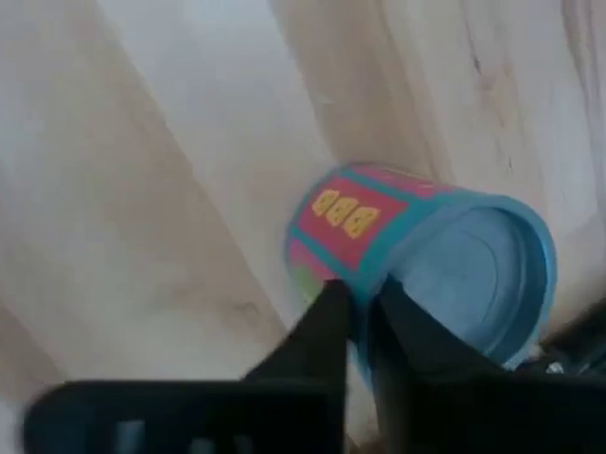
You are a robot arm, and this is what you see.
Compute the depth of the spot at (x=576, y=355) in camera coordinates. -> 191 millimeters
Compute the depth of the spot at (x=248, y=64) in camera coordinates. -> 123 millimeters
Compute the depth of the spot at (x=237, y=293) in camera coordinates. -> 141 millimeters
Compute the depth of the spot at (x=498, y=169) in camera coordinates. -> 160 millimeters
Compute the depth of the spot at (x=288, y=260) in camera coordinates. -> 139 millimeters
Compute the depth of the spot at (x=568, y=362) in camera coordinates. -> 189 millimeters
